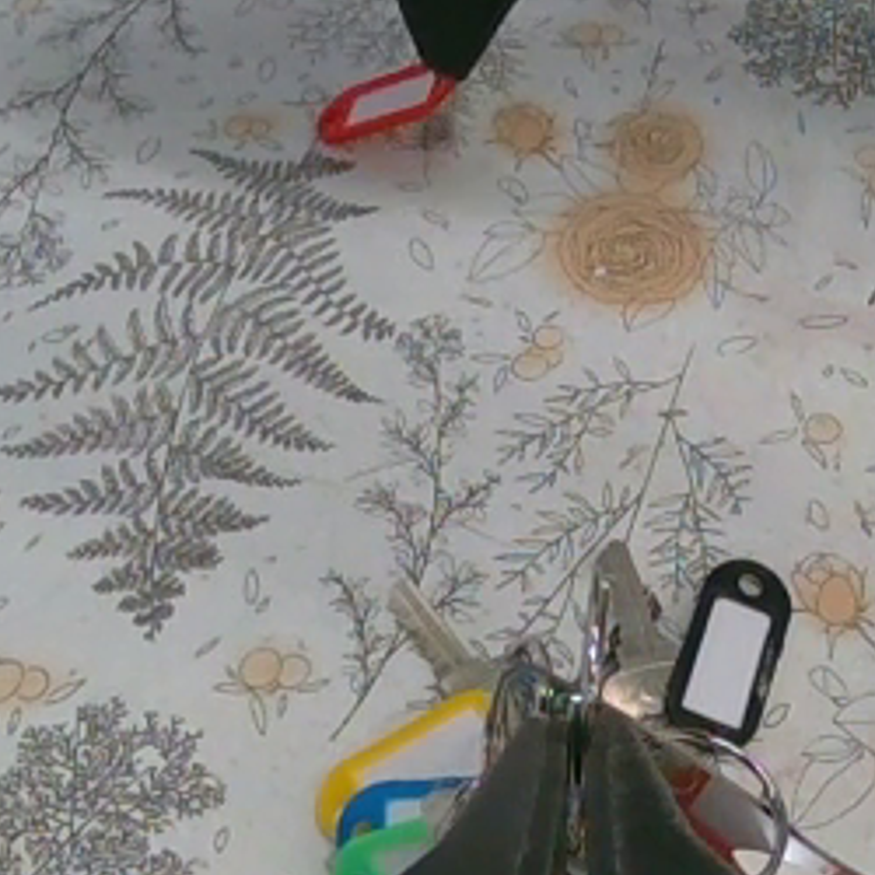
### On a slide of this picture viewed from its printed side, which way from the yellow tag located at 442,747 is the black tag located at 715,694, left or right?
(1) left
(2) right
2

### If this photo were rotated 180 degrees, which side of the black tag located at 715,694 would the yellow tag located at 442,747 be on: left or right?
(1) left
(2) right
2

